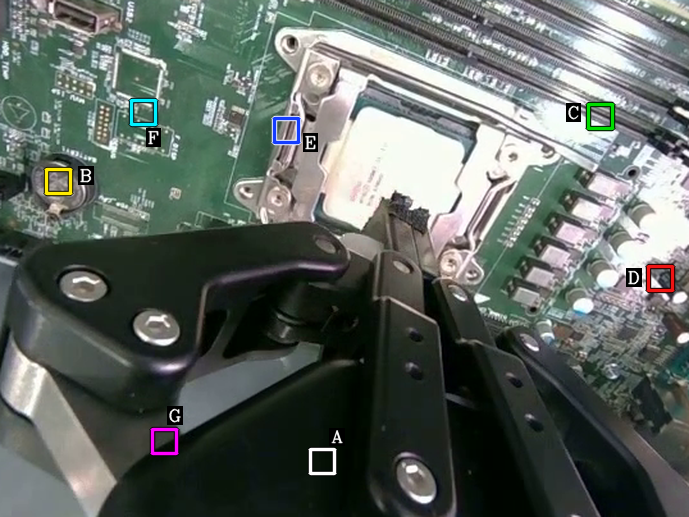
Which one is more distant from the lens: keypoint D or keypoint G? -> keypoint D
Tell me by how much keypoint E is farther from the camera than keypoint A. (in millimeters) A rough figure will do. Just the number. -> 104
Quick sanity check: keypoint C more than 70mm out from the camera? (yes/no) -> Yes
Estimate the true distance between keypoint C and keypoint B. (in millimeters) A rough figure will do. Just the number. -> 193
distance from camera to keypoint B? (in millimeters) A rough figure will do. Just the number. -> 190
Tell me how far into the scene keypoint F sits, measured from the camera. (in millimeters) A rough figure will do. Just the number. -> 180
